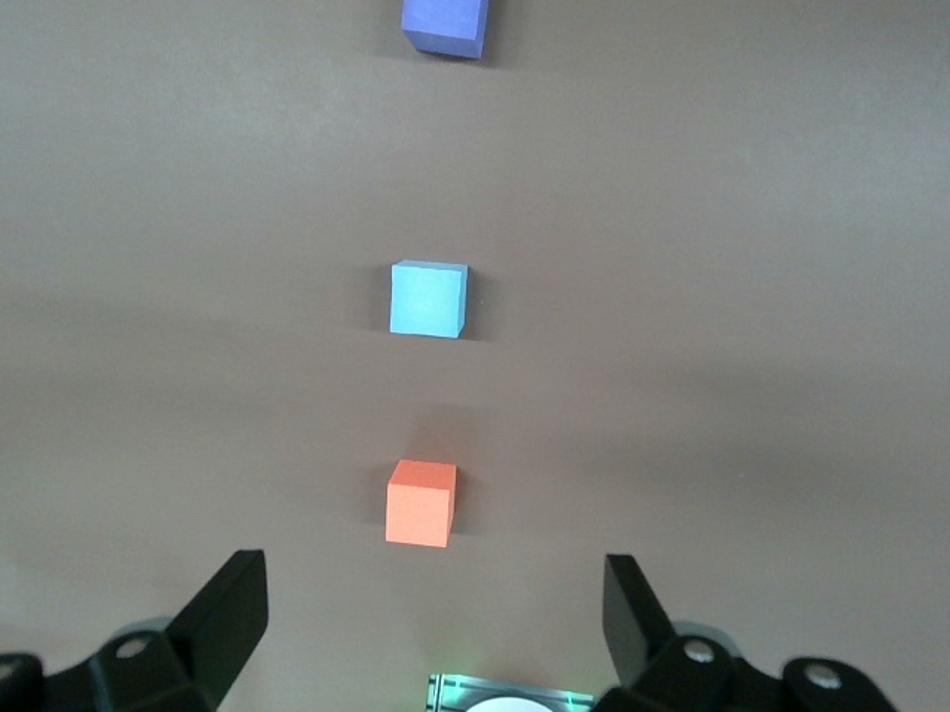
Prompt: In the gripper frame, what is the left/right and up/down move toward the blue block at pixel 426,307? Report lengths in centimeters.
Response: 3.1 centimeters to the left, 6.4 centimeters up

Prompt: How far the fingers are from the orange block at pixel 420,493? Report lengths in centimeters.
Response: 40.1 centimeters

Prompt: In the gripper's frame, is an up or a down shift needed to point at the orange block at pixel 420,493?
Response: down

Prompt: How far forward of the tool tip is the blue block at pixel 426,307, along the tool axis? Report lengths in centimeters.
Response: 34.9 centimeters

